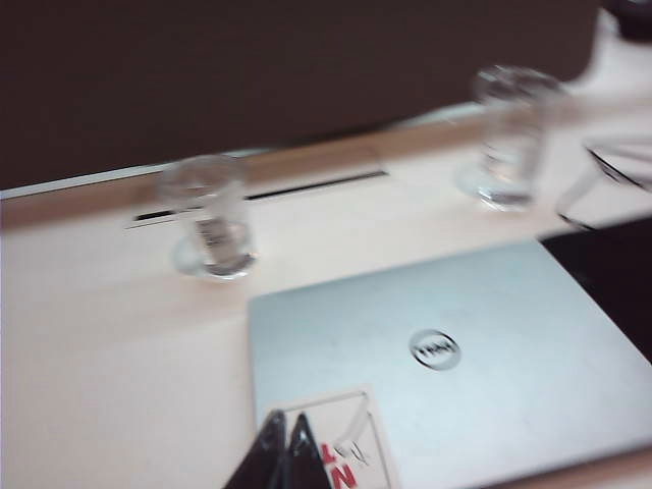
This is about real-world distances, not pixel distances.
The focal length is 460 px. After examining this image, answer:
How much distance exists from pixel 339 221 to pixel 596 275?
301mm

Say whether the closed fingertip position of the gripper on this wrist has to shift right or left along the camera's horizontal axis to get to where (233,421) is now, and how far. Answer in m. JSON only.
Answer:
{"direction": "left", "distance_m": 0.077}

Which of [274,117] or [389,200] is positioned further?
[274,117]

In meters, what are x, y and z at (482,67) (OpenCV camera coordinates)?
(0.238, -0.287, 0.748)

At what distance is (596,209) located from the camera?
1.884 feet

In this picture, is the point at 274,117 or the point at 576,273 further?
the point at 274,117

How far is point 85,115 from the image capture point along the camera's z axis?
0.674 meters

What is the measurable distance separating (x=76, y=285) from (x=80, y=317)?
0.201ft

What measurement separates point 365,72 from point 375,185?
0.184 meters

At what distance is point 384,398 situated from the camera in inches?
14.89

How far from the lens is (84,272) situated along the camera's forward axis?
58.0cm

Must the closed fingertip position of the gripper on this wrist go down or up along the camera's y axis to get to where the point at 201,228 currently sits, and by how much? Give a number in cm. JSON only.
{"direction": "up", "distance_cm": 5.6}

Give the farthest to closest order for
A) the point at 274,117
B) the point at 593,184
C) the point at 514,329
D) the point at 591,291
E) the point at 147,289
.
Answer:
the point at 274,117
the point at 593,184
the point at 147,289
the point at 591,291
the point at 514,329

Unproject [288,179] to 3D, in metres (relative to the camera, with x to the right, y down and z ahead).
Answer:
(-0.071, -0.101, 0.710)

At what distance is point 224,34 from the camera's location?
25.05 inches

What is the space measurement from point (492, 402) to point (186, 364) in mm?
280

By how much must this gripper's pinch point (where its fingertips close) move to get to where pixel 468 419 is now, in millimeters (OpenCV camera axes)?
(112, 96, 263)

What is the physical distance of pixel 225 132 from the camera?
73.5 cm

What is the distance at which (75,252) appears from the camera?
0.617m

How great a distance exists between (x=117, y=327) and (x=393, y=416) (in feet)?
1.026

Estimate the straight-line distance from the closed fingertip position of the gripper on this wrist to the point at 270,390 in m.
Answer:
0.317

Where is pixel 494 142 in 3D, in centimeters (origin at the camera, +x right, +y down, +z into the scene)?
(18.9, -12.2, 54.7)

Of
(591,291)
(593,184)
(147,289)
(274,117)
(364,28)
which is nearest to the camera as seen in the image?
(591,291)

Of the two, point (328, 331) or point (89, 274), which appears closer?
point (328, 331)

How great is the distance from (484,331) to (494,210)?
0.224 metres

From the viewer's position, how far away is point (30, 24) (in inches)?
22.85

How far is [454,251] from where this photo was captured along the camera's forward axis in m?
0.541
